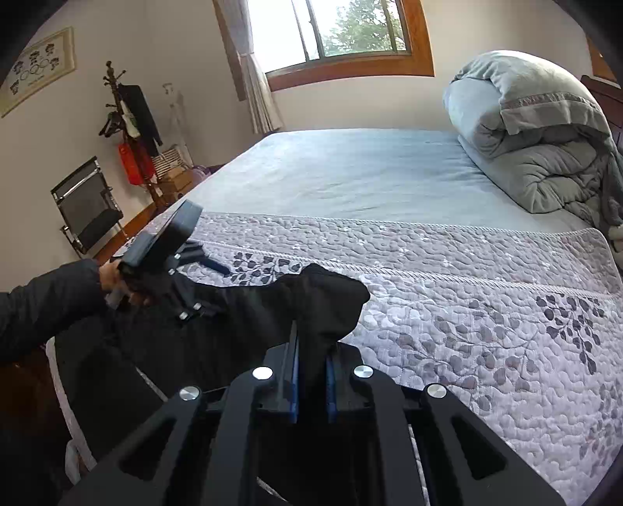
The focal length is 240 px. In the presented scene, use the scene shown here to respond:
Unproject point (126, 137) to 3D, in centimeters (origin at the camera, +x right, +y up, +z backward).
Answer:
(-156.9, 108.6, -135.3)

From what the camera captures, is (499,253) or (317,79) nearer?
(499,253)

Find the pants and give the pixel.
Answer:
(323,300)

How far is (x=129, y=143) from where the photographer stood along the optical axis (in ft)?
4.658

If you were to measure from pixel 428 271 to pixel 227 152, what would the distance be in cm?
242.6

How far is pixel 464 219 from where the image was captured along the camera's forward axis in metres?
0.447

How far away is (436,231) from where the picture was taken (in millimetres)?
439

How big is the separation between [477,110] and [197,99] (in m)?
2.493

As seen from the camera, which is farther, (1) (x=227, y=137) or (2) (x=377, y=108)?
(1) (x=227, y=137)

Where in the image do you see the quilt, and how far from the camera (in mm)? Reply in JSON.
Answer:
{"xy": [487, 311], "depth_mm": 276}

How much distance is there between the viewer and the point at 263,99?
60.73 inches

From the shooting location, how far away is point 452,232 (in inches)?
16.69

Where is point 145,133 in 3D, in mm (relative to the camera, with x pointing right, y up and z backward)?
(-1359, 1079, -1383)

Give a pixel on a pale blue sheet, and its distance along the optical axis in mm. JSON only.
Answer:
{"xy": [351, 171], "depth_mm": 738}

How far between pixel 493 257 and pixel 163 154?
101.38 inches

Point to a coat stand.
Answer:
(118, 100)

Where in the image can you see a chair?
[86,206]

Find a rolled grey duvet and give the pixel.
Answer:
(537,129)

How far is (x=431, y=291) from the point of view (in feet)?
1.104

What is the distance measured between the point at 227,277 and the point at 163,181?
6.924ft

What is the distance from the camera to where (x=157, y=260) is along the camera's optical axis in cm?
22.5

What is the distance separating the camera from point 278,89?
1563mm

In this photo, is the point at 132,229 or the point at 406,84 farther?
the point at 132,229
